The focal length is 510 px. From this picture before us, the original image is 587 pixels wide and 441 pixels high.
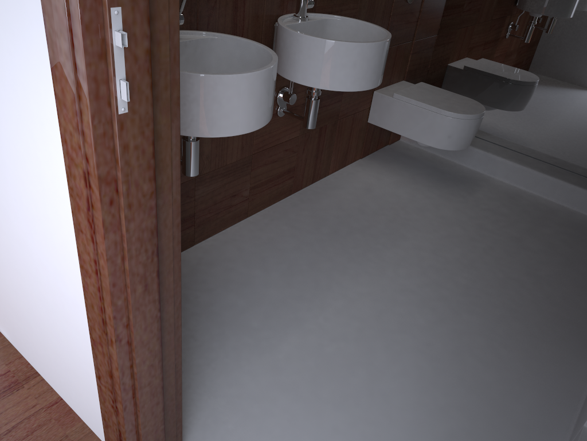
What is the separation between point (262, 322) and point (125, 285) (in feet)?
3.14

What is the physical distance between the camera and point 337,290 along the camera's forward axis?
1956 millimetres

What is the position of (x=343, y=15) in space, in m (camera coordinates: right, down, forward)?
(0.22, -0.89, 2.21)

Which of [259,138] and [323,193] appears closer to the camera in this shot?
[259,138]

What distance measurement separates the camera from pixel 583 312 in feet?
6.63

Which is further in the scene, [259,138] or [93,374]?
[259,138]

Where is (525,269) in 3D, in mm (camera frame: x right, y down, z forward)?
(1017, 212, 2224)

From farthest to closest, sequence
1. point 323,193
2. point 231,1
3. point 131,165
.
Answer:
point 323,193, point 231,1, point 131,165

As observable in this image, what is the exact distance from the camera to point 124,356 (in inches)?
37.0

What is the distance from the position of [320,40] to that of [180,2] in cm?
46

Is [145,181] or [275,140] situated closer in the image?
[145,181]

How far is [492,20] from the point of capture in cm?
280

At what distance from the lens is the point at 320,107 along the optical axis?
2.38m

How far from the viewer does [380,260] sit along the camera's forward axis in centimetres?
215

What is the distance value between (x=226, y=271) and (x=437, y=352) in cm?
83

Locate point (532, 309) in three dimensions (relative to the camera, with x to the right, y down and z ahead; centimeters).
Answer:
(94, 35, 200)

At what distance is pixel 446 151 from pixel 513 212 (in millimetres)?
628

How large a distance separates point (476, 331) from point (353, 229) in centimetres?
71

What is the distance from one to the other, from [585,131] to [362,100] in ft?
3.97

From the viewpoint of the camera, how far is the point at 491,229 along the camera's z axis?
2.47m

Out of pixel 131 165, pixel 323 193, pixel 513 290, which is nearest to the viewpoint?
pixel 131 165

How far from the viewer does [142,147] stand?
0.75 m

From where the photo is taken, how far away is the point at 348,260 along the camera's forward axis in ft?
6.97
